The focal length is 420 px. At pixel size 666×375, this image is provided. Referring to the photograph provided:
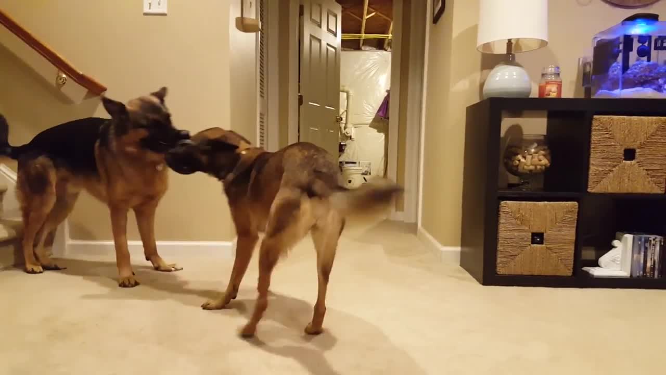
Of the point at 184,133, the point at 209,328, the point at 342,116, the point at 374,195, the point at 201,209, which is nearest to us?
the point at 374,195

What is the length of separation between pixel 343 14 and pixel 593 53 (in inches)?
177

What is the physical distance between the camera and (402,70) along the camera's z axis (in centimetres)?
368

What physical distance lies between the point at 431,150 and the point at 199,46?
1434 millimetres

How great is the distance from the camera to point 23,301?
148 centimetres

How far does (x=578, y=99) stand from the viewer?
69.1 inches

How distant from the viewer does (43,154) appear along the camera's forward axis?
5.88 feet

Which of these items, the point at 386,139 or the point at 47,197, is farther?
the point at 386,139

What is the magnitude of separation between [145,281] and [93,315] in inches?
14.8

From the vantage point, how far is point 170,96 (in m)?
2.13

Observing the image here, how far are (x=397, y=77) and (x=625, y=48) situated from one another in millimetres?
1965

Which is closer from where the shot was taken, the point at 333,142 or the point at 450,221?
the point at 450,221

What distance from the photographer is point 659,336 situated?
129 cm

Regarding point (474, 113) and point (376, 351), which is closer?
point (376, 351)

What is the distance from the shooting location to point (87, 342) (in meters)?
1.17

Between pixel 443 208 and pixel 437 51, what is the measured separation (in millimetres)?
947

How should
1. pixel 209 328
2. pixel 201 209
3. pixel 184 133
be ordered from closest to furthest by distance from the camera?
pixel 209 328
pixel 184 133
pixel 201 209

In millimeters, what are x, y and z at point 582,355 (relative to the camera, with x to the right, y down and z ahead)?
(686, 463, 1149)

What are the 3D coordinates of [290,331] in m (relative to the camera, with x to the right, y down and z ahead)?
(-0.13, 0.44, 1.27)

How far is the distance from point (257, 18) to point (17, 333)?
91.2 inches

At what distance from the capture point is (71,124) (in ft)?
5.95

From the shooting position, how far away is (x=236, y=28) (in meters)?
2.23

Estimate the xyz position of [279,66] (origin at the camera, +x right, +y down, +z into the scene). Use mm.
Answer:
(-467, -1050, 3629)
